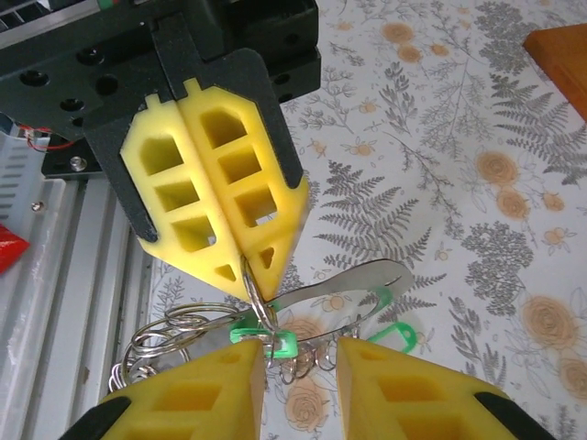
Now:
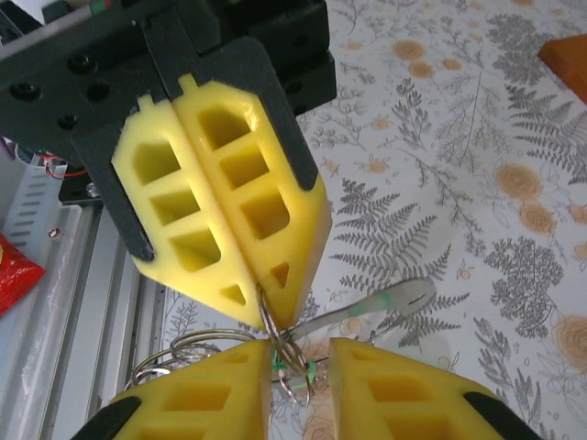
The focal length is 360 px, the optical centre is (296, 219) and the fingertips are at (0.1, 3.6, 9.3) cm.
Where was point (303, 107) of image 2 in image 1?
[289, 95]
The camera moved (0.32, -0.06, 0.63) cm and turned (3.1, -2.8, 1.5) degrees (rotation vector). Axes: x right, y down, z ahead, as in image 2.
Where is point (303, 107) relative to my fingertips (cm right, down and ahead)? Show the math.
Match in image 1: (289, 95)
Lens distortion: small
Corrected for the turn = (289, 95) rotated by (-3.1, 2.8, -1.5) degrees = (304, 116)
Disparity in y = 116 - 107 = 9 px, too small to triangulate
Estimated depth ≈ 14.2 cm
Right of the camera = (x - centre x) × depth / focal length = (303 - 296) × 14.2 / 360 = 0.3 cm
Down from the camera = (y - centre y) × depth / focal length = (107 - 219) × 14.2 / 360 = -4.4 cm
From the fingertips = (right, down, depth) - fingertips = (0.3, -4.4, 14.2) - (0.1, 3.6, 9.3) = (0.2, -8.0, 4.9) cm
Would closing now pinch that exact spot? no
